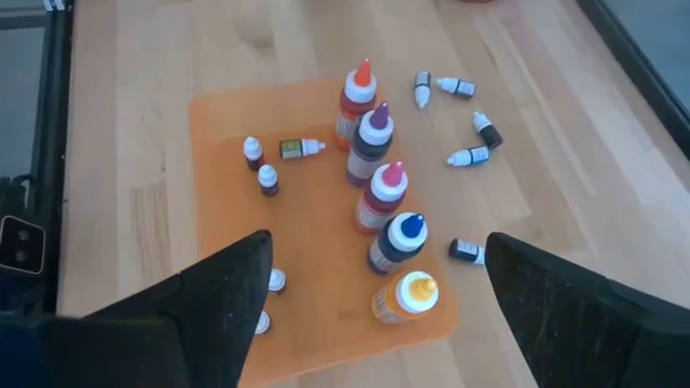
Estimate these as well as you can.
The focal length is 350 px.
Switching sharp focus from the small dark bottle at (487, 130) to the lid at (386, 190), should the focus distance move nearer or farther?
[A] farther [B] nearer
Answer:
[B]
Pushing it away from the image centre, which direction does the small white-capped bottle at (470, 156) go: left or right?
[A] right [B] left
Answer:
[A]
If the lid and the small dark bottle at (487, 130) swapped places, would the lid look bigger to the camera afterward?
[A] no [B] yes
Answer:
[A]
